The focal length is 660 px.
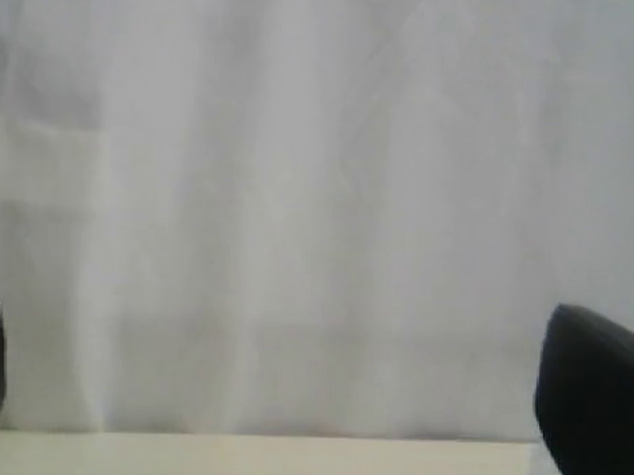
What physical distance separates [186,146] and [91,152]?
85mm

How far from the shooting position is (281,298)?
26.44 inches

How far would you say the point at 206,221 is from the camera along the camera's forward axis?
63.3cm

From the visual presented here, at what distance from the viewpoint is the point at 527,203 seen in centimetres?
74.4

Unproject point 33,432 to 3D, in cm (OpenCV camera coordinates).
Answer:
(-25.9, 17.8, 61.1)

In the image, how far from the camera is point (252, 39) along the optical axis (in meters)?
0.618

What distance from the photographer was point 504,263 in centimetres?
74.8

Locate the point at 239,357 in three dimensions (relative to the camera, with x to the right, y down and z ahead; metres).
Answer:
(-0.078, 0.119, 0.667)

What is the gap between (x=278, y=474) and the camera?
24.46 inches

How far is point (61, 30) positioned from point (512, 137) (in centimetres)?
46.6

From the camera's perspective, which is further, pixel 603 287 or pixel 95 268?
pixel 603 287

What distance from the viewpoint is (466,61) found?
2.269 feet

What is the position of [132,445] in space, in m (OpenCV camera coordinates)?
(-0.171, 0.192, 0.621)

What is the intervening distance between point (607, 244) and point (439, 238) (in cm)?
19.8

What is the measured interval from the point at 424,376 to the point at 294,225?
0.227 m

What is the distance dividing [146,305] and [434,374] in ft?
1.056

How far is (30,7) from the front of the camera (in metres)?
0.545

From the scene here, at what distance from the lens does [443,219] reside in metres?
0.718

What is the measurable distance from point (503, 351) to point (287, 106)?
0.367 meters
